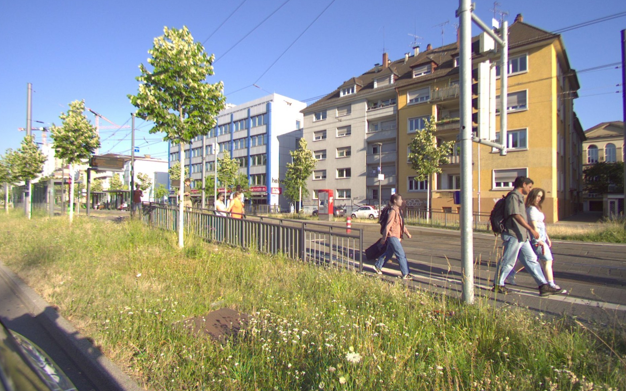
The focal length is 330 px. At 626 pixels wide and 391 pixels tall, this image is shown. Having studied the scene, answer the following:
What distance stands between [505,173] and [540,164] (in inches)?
105

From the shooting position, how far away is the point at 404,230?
21.5 feet

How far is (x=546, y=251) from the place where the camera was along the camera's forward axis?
5.43 metres

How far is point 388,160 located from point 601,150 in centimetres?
6974

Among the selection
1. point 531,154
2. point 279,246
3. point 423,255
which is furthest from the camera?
point 531,154

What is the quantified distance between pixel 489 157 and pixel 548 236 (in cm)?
2825

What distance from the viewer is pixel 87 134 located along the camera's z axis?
14510mm

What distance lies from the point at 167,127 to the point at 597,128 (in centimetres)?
10064

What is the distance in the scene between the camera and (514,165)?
1164 inches

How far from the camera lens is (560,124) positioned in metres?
32.1

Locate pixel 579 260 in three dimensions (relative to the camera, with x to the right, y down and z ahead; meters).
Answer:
(6.68, 1.58, 8.50)

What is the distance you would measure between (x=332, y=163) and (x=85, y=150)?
33.5m

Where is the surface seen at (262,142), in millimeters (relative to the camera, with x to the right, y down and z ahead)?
(-8618, -8640, 56156)

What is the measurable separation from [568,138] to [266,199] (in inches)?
1589

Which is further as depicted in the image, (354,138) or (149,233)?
(354,138)

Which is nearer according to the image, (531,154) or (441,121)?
(531,154)

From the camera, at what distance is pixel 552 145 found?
27.8 m

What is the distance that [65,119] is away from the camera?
14.6m

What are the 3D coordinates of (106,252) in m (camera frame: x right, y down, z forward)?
(-5.12, 1.36, 8.17)

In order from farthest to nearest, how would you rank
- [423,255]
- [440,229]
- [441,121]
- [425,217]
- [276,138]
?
1. [276,138]
2. [441,121]
3. [425,217]
4. [440,229]
5. [423,255]

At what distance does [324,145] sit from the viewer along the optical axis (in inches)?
1850

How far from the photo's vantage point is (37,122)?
954 inches
